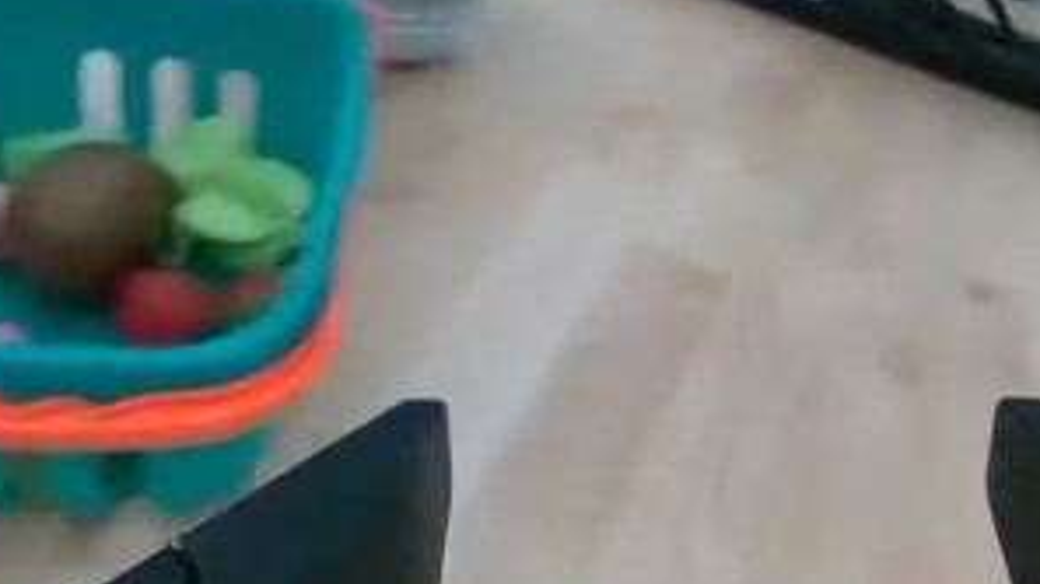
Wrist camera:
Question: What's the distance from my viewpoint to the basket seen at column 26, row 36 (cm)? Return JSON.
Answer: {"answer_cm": 43.2}

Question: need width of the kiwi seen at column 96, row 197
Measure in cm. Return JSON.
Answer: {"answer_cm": 5.8}

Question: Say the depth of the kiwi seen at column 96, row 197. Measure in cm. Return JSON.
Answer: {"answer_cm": 39.1}

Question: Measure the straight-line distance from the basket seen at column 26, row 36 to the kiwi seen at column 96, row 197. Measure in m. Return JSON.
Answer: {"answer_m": 0.090}

